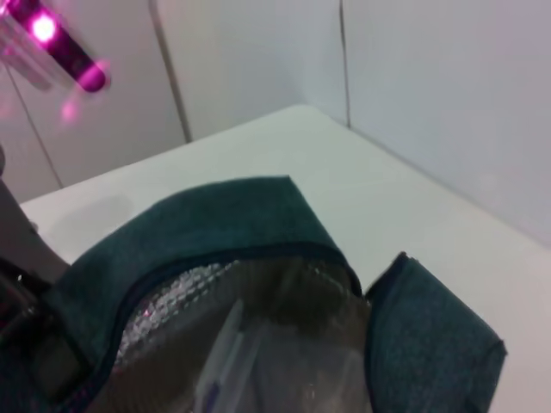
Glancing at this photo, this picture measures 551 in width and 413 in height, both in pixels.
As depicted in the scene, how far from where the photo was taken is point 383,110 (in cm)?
59.3

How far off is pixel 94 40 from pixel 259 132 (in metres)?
0.76

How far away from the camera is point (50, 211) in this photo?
64.6 cm

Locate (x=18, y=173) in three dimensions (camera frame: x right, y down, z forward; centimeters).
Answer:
(-69.8, -9.4, 139.7)

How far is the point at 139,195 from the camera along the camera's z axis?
2.107 ft

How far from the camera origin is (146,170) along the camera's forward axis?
27.18 inches

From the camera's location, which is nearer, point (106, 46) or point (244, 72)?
point (244, 72)

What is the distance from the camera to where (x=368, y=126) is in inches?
24.96

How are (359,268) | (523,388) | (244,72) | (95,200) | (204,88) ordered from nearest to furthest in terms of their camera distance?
(523,388)
(359,268)
(95,200)
(244,72)
(204,88)

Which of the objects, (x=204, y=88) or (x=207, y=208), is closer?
(x=207, y=208)

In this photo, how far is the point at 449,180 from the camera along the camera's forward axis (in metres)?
0.54

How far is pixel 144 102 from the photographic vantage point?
139.8 centimetres

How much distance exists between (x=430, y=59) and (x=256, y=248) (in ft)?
1.12

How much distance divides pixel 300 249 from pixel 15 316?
0.434ft

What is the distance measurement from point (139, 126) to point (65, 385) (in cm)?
126.9

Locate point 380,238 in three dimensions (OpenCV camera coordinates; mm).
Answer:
(97, 30, 510)

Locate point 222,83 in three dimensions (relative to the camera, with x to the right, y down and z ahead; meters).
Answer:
(-0.117, -0.249, 1.034)

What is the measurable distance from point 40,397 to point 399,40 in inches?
17.47

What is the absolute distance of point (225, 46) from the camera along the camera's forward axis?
3.056 feet

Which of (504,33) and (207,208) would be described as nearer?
(207,208)

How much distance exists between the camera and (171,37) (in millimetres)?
1225

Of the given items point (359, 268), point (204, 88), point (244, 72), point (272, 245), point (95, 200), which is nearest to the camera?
point (272, 245)

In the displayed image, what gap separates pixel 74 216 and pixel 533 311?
502 mm
